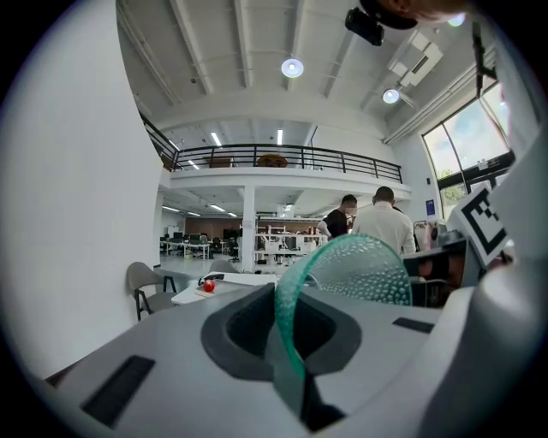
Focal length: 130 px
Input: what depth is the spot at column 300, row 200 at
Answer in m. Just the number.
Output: 5.02
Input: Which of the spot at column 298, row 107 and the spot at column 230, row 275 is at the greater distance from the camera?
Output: spot at column 298, row 107
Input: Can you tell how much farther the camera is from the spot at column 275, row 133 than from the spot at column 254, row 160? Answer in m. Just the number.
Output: 2.25
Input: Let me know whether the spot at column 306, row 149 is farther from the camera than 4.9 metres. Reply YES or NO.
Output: NO.
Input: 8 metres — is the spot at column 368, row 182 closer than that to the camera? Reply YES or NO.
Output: YES.
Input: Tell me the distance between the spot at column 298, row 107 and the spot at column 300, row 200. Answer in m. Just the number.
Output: 3.42
